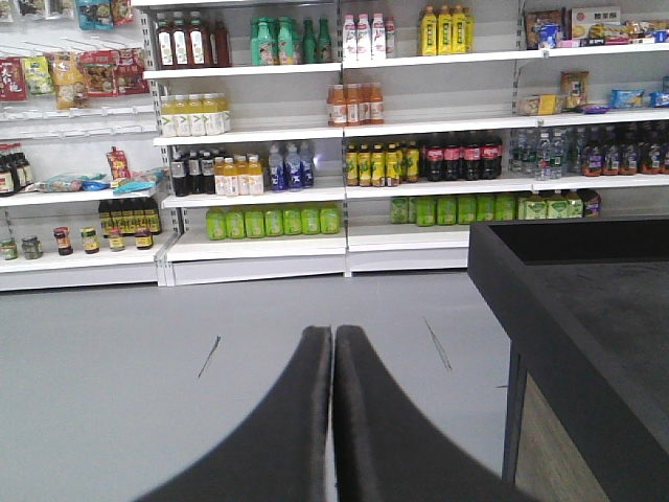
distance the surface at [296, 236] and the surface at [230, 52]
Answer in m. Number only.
0.96
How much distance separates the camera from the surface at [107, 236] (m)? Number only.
2.72
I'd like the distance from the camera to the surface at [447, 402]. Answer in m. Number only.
1.59
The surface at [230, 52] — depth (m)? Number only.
2.55
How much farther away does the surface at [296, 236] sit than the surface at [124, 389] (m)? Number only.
0.93
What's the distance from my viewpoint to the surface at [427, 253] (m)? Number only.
2.51
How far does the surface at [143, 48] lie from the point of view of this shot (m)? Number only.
2.56
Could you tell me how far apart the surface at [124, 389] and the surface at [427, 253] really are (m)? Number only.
1.45
